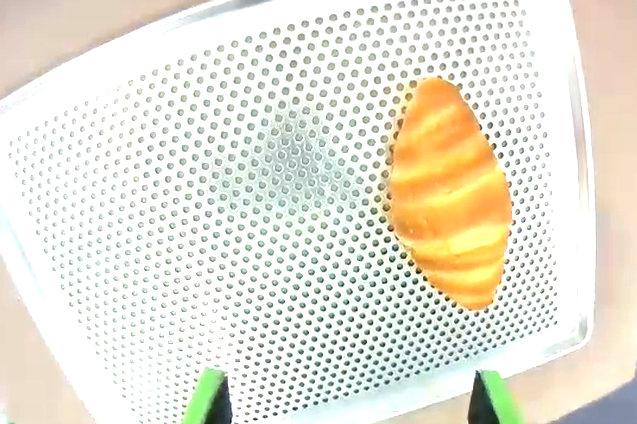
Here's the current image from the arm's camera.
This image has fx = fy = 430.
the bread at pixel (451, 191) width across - 0.069 m
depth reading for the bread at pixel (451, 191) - 0.223 m
